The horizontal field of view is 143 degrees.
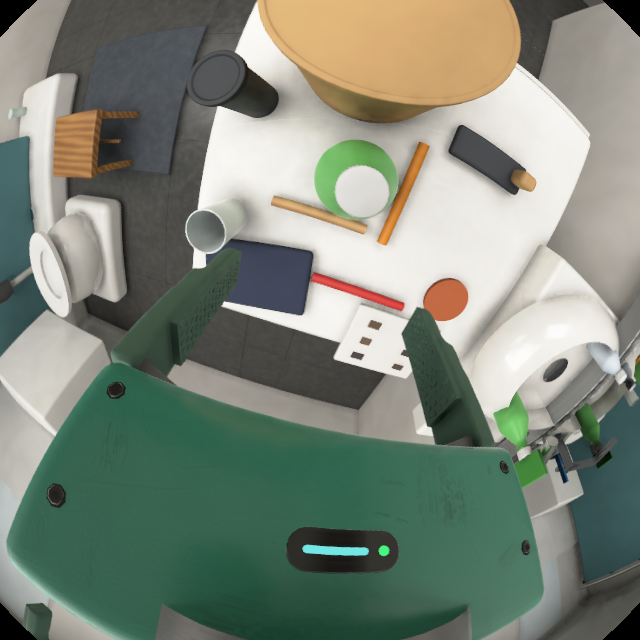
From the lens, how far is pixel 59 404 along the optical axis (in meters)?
0.82

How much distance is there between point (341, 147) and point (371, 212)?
84mm

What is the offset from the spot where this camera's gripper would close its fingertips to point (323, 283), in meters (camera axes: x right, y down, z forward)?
(0.001, -0.043, 0.256)

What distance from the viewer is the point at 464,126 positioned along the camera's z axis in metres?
0.24

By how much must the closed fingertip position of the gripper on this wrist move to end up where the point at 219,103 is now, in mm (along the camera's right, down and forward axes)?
(-94, -178, 14)

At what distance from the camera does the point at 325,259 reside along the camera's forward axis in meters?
0.39

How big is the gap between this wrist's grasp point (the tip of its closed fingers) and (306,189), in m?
0.25

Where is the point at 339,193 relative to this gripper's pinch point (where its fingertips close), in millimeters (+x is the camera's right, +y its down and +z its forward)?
(7, -58, -10)

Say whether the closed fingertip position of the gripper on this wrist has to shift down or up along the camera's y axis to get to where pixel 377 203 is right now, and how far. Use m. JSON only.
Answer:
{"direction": "up", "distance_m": 0.053}

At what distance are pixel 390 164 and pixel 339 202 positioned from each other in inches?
3.32

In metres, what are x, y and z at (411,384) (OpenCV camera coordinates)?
(0.515, 0.363, 1.355)

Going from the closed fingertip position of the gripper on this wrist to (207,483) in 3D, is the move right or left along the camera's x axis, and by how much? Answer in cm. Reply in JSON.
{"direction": "left", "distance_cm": 2.2}

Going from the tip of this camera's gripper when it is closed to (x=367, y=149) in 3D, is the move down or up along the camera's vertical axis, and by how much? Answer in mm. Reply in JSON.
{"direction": "up", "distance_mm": 119}

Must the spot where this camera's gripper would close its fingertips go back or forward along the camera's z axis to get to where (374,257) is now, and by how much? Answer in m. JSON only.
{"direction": "forward", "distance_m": 0.238}

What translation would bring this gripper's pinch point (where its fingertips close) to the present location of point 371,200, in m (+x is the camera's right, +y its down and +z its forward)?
(0.025, -0.055, -0.009)

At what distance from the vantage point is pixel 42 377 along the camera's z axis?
0.81m

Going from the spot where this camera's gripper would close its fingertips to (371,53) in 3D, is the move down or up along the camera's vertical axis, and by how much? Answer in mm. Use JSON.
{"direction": "up", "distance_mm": 168}

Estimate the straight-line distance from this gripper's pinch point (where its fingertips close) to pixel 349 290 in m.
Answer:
0.26

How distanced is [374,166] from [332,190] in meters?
0.04

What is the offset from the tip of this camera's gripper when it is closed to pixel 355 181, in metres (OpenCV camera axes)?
(0.016, -0.064, -0.015)
